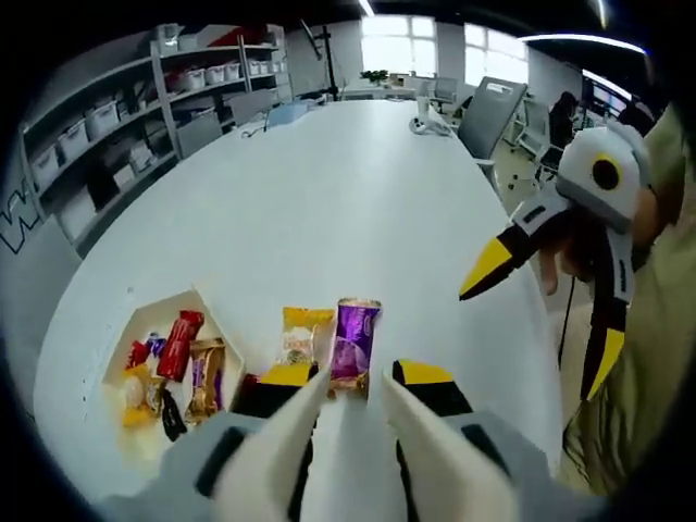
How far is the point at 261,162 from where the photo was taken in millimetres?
523

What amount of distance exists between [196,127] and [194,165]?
1.507m

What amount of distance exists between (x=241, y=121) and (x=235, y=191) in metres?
2.122

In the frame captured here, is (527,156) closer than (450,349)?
No

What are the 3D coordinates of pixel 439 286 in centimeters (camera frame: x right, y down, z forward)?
(8.8, 2.5, 22.1)

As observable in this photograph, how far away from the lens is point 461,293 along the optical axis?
0.470ft

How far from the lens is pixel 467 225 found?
0.284m

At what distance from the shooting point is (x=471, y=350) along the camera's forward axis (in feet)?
0.557

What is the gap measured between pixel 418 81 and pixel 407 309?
11.229ft

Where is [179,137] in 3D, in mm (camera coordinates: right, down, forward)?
(-1571, -1131, 1413)

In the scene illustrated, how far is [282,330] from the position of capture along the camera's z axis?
0.647ft

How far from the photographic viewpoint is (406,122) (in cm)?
71.7

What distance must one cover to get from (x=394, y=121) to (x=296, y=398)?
0.901m

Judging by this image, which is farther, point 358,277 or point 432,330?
point 358,277

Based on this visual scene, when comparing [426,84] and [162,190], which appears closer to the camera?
[162,190]

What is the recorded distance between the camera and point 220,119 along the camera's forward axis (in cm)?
215.8

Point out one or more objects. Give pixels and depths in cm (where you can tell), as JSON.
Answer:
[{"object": "white table", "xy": [348, 185], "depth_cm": 37.9}, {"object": "yellow wrapped snack", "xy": [303, 332], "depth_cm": 18.0}, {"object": "purple wrapped snack", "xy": [353, 345], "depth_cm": 16.9}, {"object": "red wrapper", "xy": [248, 384]}, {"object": "tray", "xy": [221, 323]}, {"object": "office chair", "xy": [489, 109], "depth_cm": 62.7}]

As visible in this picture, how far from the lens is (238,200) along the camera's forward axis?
386 mm
